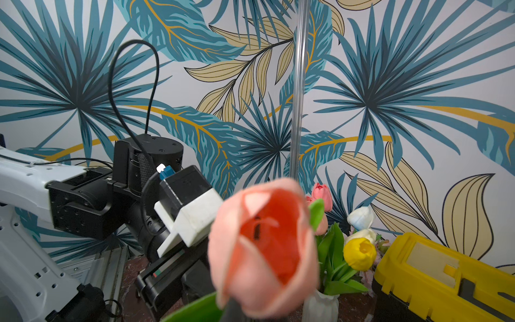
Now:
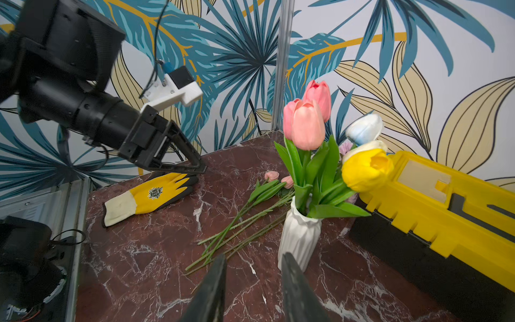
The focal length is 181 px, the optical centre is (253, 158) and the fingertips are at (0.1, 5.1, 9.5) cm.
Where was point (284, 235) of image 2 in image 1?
[304, 314]
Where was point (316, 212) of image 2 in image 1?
[330, 288]
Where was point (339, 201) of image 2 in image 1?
[347, 278]
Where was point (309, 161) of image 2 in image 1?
[320, 242]
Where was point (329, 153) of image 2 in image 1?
[335, 236]
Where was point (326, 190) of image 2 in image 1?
[336, 268]
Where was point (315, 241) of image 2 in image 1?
[333, 321]
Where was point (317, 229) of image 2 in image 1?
[335, 308]
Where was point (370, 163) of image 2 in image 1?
[359, 248]
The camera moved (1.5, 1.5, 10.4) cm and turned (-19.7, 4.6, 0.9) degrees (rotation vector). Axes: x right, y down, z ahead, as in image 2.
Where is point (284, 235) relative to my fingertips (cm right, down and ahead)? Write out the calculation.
In image 1: (304, 314)
Lens distortion: small
Corrected for the turn = (304, 314) rotated by (19.7, -4.6, -0.9) degrees = (282, 226)
Shift in y = 226 - 235 = -9 px, too small to triangulate
Depth ≈ 31.9 cm
Right of the camera ≈ 5.5 cm
Down from the camera ≈ 12.7 cm
Offset = (right, down, depth) - fingertips = (5.5, 12.7, 31.9) - (0.1, 5.1, 9.5) = (5.4, 7.6, 22.4) cm
Between the fingers? no
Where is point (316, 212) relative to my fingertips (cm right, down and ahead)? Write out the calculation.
In image 1: (330, 288)
Lens distortion: small, but non-square pixels can throw off triangulation
Depth ≈ 24.2 cm
Right of the camera ≈ 8.4 cm
Down from the camera ≈ 6.7 cm
Offset = (right, down, depth) - fingertips = (8.4, 6.7, 24.2) - (0.1, 5.1, 9.5) = (8.3, 1.6, 14.7) cm
Between the fingers? no
